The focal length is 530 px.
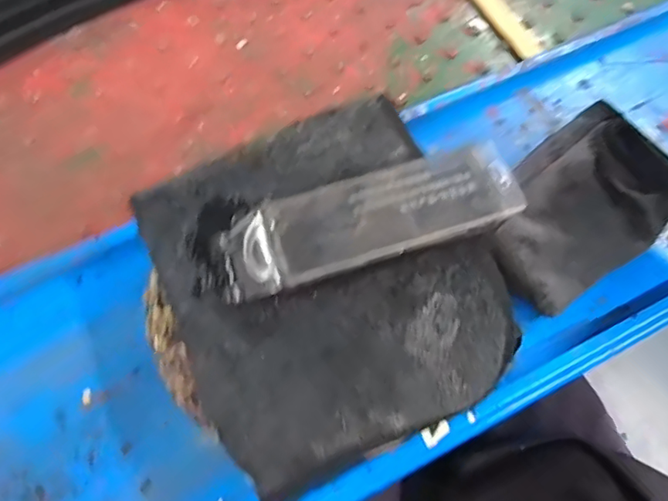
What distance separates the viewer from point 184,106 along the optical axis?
410 mm

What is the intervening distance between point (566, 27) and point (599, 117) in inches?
5.30

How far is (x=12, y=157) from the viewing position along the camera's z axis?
0.40 metres

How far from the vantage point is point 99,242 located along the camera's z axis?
0.35 m

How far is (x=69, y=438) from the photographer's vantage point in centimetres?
30.7

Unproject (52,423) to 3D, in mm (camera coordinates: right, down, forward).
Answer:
(-155, 96, 310)

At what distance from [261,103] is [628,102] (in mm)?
277

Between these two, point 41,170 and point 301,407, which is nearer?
point 301,407

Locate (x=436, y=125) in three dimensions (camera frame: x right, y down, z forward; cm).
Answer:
(7.2, -8.8, 36.6)

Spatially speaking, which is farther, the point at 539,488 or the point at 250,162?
the point at 539,488

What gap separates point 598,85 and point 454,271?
0.763 feet

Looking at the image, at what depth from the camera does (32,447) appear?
1.002 ft

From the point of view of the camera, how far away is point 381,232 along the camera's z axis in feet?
0.84

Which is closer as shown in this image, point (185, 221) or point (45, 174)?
point (185, 221)

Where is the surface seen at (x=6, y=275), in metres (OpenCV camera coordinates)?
(-0.199, 0.015, 0.342)

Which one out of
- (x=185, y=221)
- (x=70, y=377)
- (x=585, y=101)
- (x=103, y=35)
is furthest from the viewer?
(x=103, y=35)

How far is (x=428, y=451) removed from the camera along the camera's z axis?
281 millimetres

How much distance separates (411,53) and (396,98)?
0.04m

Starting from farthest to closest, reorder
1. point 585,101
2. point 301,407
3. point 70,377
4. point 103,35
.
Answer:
point 103,35
point 585,101
point 70,377
point 301,407

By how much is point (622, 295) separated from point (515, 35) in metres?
0.23

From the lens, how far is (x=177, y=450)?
11.92 inches

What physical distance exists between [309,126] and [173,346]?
138 millimetres

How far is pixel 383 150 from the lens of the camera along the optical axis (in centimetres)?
29.1
